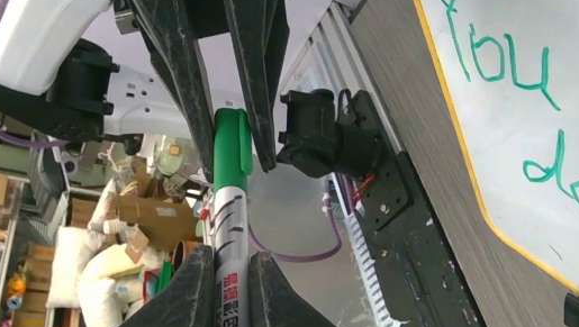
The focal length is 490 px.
How do the point at (319,30) and the white marker barrel @ (229,229) compare, which is closer to the camera? white marker barrel @ (229,229)
How do the point at (386,312) and the cap @ (231,145) compare, which is closer to the camera? cap @ (231,145)
How do the point at (512,278) and the point at (287,144) compare, which is closer to the camera? point at (512,278)
How do the point at (550,5) and the point at (178,236) compare, which is closer to the camera? point at (550,5)
Need depth of the point at (285,324) from the camera. Measure in centimeters. 8
